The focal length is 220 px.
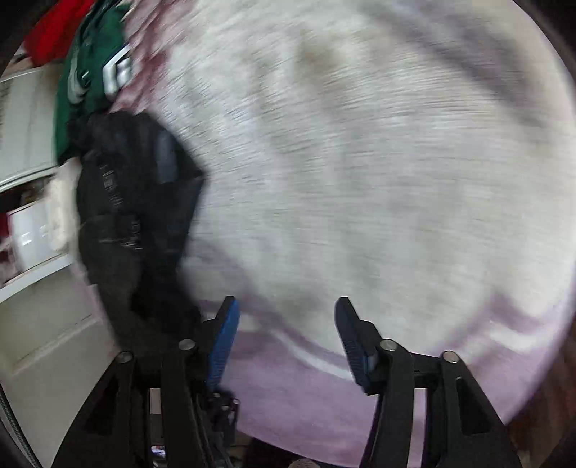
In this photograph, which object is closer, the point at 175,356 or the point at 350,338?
the point at 175,356

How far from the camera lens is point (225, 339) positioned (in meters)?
0.090

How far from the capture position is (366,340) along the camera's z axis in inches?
3.12

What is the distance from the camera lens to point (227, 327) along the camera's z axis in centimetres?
9.6

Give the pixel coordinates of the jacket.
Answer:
(133, 216)

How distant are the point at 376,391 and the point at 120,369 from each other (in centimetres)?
9.3

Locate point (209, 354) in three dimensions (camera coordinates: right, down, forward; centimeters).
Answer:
(-3.0, 4.1, 7.2)

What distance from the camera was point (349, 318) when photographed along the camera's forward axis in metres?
0.096

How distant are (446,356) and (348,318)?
4.9 centimetres

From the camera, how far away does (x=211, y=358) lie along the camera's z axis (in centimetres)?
7.1

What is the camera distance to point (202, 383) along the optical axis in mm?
60

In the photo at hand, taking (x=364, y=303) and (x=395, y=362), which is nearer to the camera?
(x=395, y=362)

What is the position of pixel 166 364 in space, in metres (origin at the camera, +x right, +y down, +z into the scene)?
(-0.042, 0.042, 0.060)

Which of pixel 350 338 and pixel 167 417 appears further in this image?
pixel 350 338

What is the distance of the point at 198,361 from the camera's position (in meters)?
0.069

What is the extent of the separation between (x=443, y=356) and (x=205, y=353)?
0.093 metres

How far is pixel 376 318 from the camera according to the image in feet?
0.433

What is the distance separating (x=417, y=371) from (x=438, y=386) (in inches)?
0.46

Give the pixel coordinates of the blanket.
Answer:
(360, 180)
